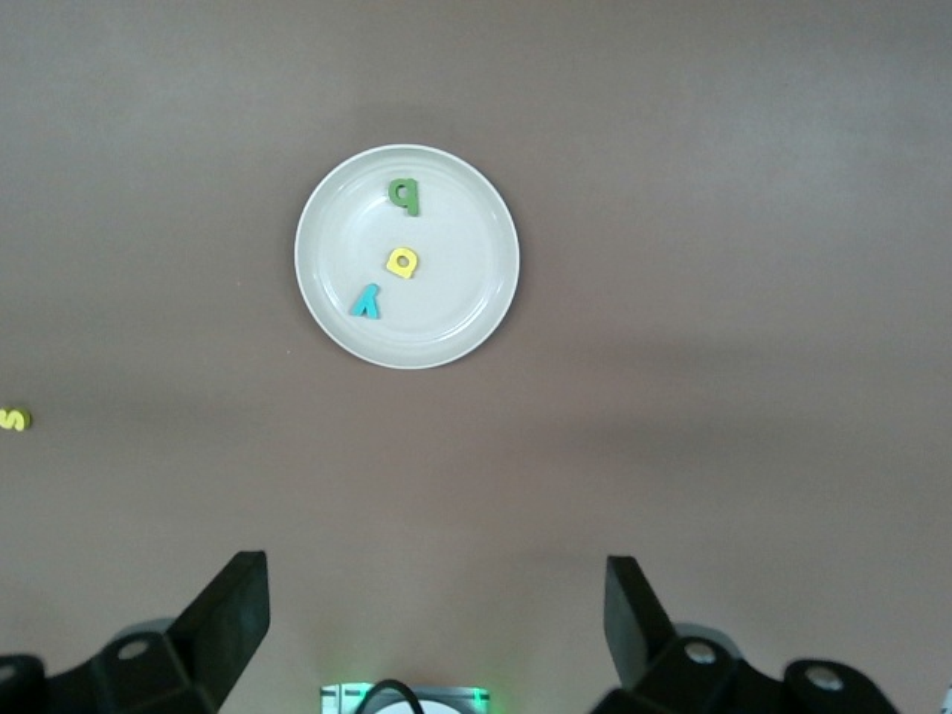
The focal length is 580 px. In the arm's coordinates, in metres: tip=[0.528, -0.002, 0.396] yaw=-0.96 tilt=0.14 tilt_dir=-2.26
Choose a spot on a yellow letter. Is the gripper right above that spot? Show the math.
Yellow letter: at (402, 264)
Spot straight below the gripper: (448, 321)
Gap right in the picture ≈ -0.041 m
Gap up in the picture ≈ 0.054 m
Picture right, in the arm's axes = (cos(yaw), sin(yaw)) = (cos(-0.96), sin(-0.96)) = (0.574, -0.819)
Picture up, in the arm's axes = (-sin(yaw), cos(yaw)) = (0.819, 0.574)
Move = gap right · picture right + gap up · picture up = -0.041 · (0.574, -0.819) + 0.054 · (0.819, 0.574) = (0.021, 0.065) m
Target = tip + move = (0.528, -0.002) + (0.021, 0.065) = (0.549, 0.063) m
Length of the move = √(0.021² + 0.065²) = 0.068 m
Lined up (within 0.02 m)? 0.068 ≥ 0.02, so no
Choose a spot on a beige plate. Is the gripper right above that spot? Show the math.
Beige plate: at (461, 298)
Spot straight below the gripper: (448, 321)
Gap right in the picture ≈ 0.013 m
Gap up in the picture ≈ 0.022 m
Picture right, in the arm's axes = (cos(yaw), sin(yaw)) = (cos(-0.96), sin(-0.96)) = (0.574, -0.819)
Picture up, in the arm's axes = (-sin(yaw), cos(yaw)) = (0.819, 0.574)
Move = gap right · picture right + gap up · picture up = 0.013 · (0.574, -0.819) + 0.022 · (0.819, 0.574) = (0.025, 0.002) m
Target = tip + move = (0.528, -0.002) + (0.025, 0.002) = (0.553, 0.000) m
Length of the move = √(0.025² + 0.002²) = 0.025 m
Lined up (within 0.02 m)? 0.025 ≥ 0.02, so no
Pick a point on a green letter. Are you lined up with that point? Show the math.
Green letter: at (402, 194)
Spot straight below the gripper: (448, 321)
Gap right in the picture ≈ -0.038 m
Gap up in the picture ≈ 0.116 m
Picture right, in the arm's axes = (cos(yaw), sin(yaw)) = (cos(-0.96), sin(-0.96)) = (0.574, -0.819)
Picture up, in the arm's axes = (-sin(yaw), cos(yaw)) = (0.819, 0.574)
Move = gap right · picture right + gap up · picture up = -0.038 · (0.574, -0.819) + 0.116 · (0.819, 0.574) = (0.073, 0.098) m
Target = tip + move = (0.528, -0.002) + (0.073, 0.098) = (0.601, 0.096) m
Length of the move = √(0.073² + 0.098²) = 0.122 m
Lined up (within 0.02 m)? 0.122 ≥ 0.02, so no
